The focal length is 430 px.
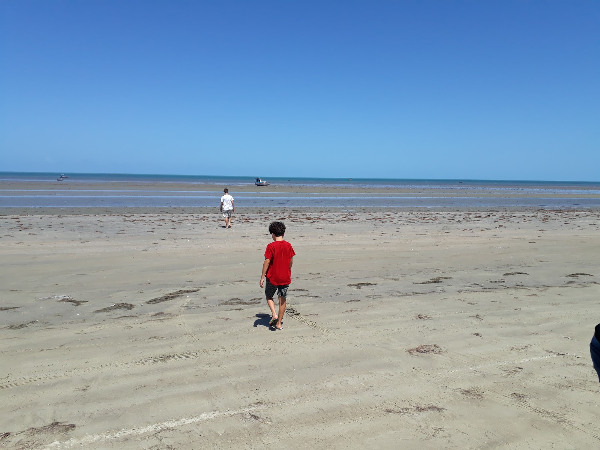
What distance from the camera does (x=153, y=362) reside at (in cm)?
472

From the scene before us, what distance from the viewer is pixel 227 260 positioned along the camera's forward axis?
35.1 feet

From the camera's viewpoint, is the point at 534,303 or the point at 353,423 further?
the point at 534,303

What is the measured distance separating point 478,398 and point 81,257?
32.6ft

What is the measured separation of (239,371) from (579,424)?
3.06 m

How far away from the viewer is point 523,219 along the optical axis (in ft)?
73.8

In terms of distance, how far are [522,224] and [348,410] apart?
18886 millimetres

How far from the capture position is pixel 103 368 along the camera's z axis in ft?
14.9

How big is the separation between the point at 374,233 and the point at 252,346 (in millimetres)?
11549

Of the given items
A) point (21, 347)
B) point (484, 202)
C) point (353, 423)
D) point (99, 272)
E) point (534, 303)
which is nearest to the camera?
point (353, 423)

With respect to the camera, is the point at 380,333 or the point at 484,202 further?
the point at 484,202

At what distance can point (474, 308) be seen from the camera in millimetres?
6711

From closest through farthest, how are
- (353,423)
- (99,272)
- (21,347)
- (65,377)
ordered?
(353,423) < (65,377) < (21,347) < (99,272)

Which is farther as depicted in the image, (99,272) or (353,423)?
(99,272)

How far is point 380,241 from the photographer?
46.1 feet

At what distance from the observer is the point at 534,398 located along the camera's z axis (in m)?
3.96

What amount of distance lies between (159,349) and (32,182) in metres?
71.9

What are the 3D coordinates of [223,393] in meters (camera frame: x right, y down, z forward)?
(-0.71, 1.56, 4.03)

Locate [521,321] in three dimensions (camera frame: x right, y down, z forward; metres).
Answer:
(3.09, 1.35, 6.06)

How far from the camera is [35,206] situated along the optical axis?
26484 mm

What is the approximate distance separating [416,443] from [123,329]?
405 centimetres

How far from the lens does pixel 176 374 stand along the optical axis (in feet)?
14.5

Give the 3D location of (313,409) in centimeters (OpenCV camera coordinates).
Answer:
(12, 160, 377)
